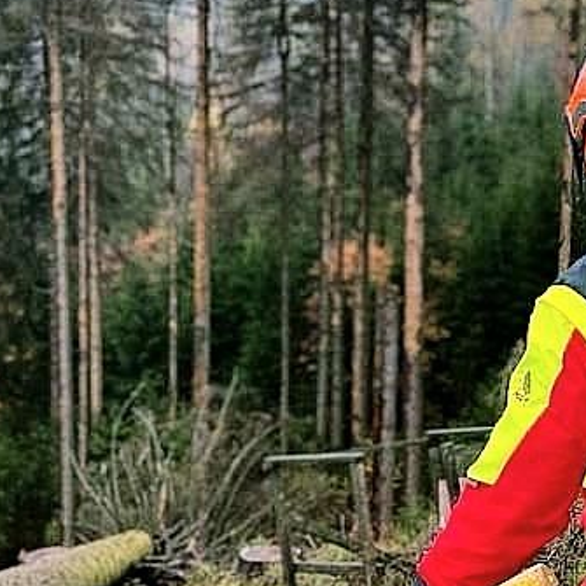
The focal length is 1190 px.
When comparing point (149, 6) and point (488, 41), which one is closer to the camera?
point (149, 6)

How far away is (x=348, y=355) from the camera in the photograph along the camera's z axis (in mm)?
21791

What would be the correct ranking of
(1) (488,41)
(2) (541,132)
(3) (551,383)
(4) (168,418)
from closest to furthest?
(3) (551,383) → (4) (168,418) → (2) (541,132) → (1) (488,41)

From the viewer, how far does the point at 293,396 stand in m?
22.1

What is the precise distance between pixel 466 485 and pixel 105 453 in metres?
17.0

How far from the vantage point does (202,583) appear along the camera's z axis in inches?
330

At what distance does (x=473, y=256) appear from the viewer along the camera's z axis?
2041 centimetres

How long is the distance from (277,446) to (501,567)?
48.3ft

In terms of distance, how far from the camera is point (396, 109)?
20171mm

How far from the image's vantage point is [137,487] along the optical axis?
9702 mm

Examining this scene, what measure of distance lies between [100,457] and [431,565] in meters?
17.5

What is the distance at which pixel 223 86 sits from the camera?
20.4m

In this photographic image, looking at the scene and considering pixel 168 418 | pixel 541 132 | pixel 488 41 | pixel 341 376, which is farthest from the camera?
pixel 488 41

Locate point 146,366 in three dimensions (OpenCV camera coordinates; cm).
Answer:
(-294, 150, 2451)

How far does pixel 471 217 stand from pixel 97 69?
690 centimetres

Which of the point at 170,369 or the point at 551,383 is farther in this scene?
the point at 170,369

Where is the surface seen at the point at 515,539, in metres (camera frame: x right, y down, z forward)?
(0.39, 0.43, 2.02)

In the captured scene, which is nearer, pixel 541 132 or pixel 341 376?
pixel 341 376

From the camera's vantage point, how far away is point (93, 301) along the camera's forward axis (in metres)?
20.2

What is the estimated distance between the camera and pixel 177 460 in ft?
35.1

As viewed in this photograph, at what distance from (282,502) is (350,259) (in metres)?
16.3

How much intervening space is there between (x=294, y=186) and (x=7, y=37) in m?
5.37

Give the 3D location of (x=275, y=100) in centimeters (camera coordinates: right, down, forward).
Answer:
(-27, -329, 2078)
